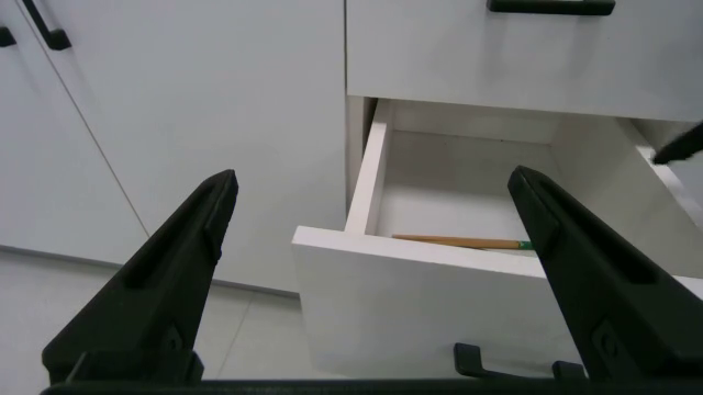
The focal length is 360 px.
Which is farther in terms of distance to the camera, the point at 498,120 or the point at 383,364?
the point at 498,120

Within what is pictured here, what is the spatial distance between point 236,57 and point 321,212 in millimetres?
233

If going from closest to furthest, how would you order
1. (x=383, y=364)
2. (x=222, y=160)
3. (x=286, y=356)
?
(x=383, y=364)
(x=222, y=160)
(x=286, y=356)

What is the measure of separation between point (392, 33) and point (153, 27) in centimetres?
26.0

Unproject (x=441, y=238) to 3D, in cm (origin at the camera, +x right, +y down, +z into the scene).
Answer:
(11.7, 5.4, 47.3)

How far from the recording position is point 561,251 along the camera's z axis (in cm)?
9.8

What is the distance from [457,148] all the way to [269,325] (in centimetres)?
78.9

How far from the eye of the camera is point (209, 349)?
3.374 ft

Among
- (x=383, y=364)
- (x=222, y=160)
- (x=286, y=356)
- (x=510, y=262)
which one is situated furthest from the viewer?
(x=286, y=356)

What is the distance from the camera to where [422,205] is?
52.2 centimetres

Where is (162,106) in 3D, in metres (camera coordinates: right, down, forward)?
(-0.242, -0.115, 0.452)

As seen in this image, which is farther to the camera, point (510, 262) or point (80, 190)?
point (80, 190)

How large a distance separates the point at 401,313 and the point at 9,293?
38.61 inches

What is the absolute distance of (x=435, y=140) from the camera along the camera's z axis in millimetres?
624

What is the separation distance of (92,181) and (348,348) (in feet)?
1.629

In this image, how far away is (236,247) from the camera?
0.609m

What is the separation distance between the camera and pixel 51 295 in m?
0.806

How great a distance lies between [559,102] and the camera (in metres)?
0.369

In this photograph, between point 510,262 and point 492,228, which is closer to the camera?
point 510,262

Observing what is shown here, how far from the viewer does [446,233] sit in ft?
1.605

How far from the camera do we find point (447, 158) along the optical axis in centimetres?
59.4

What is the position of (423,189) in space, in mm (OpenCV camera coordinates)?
(108, -13, 545)

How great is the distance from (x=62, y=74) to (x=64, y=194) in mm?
251
